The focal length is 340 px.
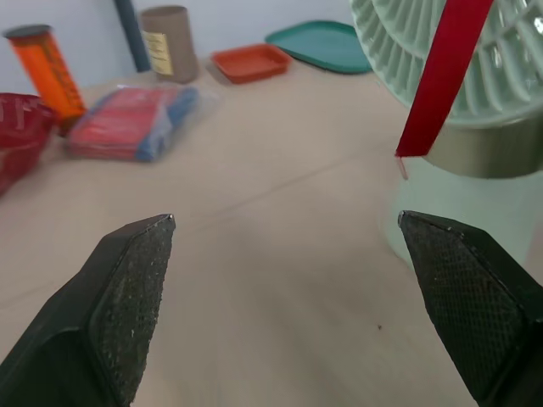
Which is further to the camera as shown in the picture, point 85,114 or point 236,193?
point 85,114

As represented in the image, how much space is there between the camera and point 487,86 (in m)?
0.120

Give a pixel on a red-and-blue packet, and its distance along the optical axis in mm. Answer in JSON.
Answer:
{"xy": [132, 123], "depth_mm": 374}

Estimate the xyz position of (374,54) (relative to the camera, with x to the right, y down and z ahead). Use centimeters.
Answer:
(4.8, -6.9, 15.5)

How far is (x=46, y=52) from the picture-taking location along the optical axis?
0.357 metres

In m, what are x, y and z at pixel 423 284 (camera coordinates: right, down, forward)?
(0.041, 0.022, 0.090)

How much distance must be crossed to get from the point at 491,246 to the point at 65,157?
431 mm

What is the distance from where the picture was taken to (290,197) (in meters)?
0.307

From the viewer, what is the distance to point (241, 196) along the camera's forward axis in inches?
12.32

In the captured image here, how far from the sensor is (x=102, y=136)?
36.7cm

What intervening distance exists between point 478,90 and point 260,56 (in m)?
0.502

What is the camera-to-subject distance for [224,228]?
282 mm

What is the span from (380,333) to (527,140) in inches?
5.25

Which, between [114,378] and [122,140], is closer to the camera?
[114,378]

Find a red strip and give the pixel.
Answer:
[441, 76]

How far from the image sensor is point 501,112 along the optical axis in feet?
0.393

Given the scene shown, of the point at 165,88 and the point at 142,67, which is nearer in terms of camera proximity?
the point at 165,88

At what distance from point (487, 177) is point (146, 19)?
1.509ft

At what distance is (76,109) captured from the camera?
40.8 cm
